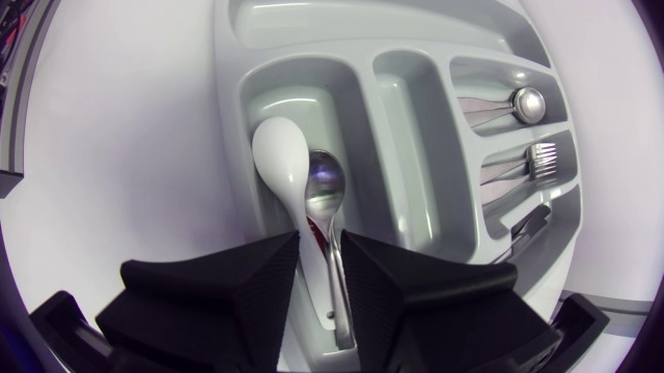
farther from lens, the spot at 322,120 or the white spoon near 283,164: spot at 322,120
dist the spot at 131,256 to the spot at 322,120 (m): 0.15
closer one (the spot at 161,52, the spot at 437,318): spot at 437,318
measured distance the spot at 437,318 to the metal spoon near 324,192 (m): 0.09
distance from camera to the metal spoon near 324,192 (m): 0.12
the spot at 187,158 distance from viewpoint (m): 0.12
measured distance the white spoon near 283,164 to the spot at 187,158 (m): 0.06
